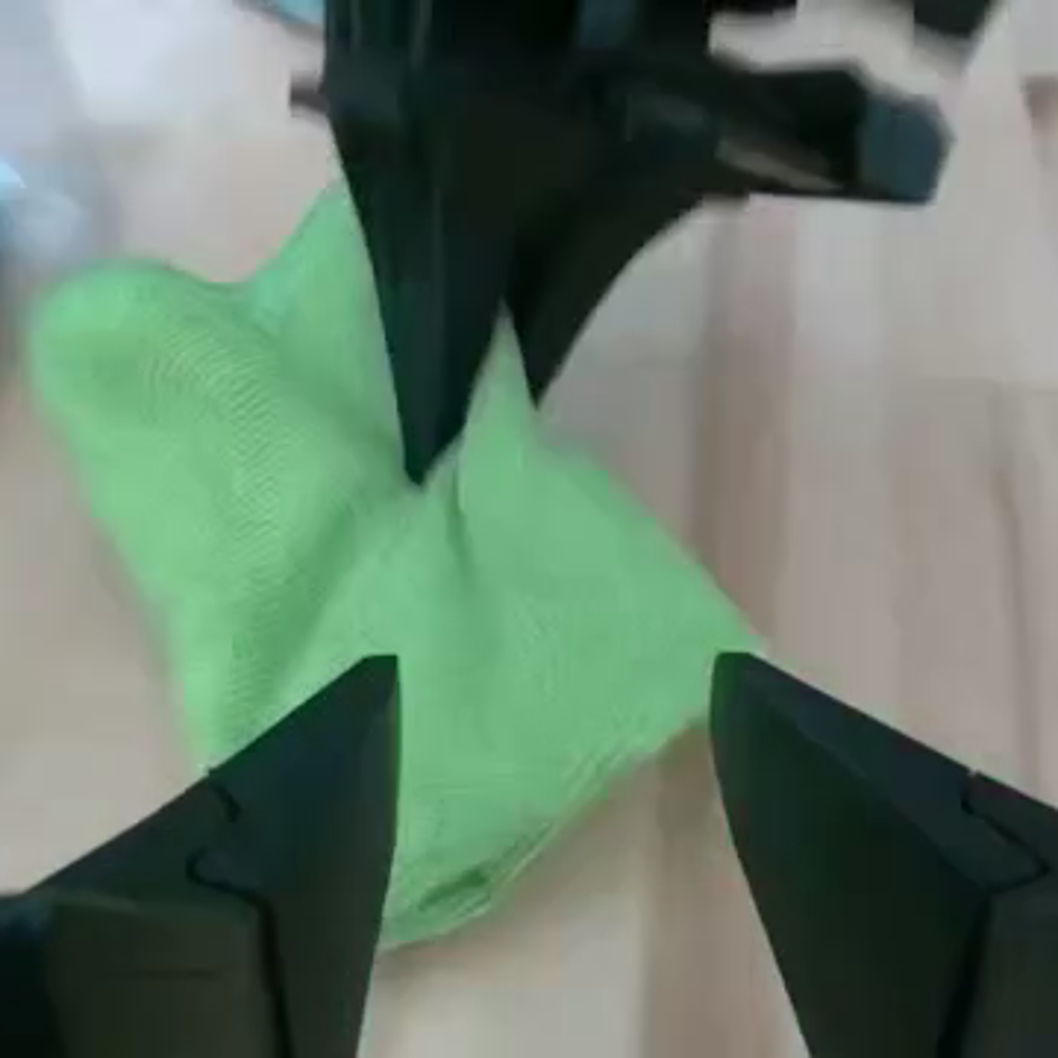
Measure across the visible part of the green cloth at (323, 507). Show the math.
True span: about 13.9 cm
Opposite edges: (122, 266), (578, 812)
Apparent span = sqrt((578 - 122)^2 + (812 - 266)^2) = 711 px
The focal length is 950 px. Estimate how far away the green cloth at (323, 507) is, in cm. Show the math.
Depth = focal length * true span / apparent span = 950 * 13.9 / 711 = 18.6 cm
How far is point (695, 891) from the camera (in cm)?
17.9
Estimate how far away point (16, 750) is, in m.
0.209
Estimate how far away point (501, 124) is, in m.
0.154
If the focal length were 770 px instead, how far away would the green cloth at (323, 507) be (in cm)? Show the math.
Depth = focal length * true span / apparent span = 770 * 13.9 / 711 = 15.1 cm
